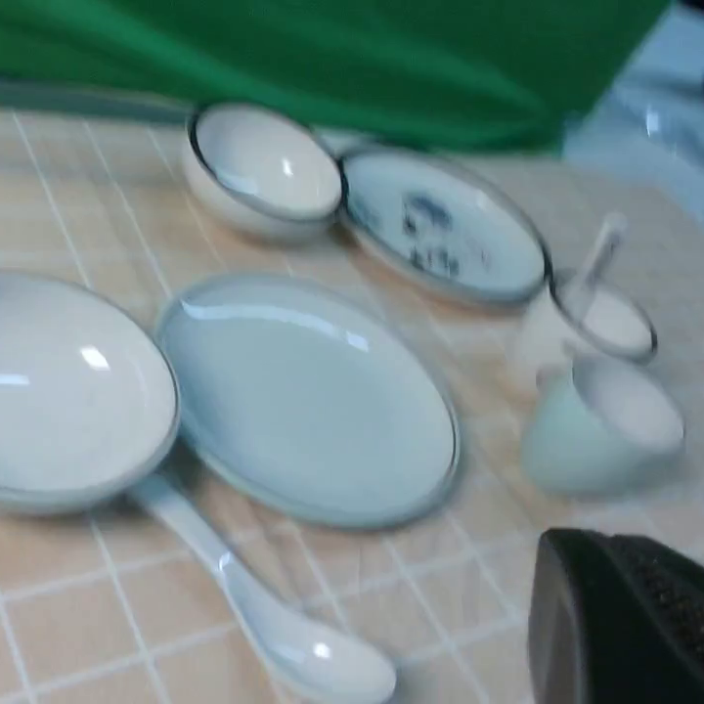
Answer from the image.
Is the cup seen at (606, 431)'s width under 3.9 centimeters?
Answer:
No
